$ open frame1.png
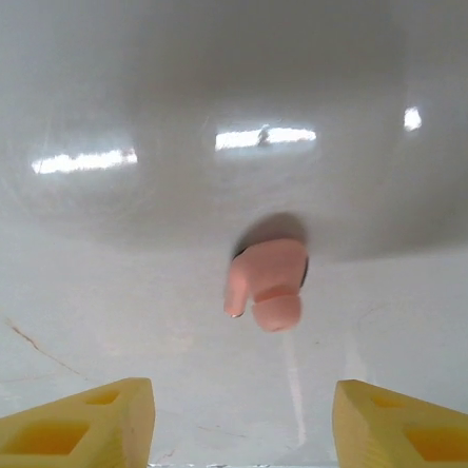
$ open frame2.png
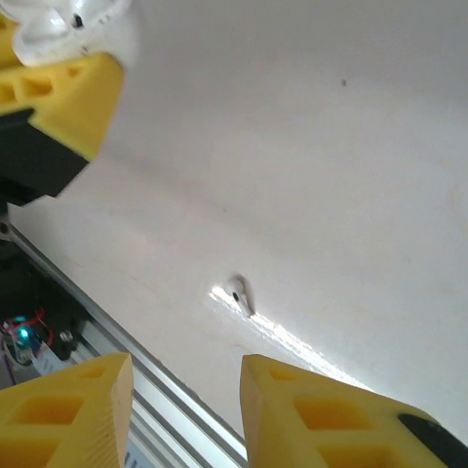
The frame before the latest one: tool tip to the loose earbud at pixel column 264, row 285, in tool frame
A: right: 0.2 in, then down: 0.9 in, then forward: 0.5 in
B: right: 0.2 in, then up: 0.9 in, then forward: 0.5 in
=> B
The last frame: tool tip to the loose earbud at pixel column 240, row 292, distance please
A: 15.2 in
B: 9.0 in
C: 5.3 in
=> B
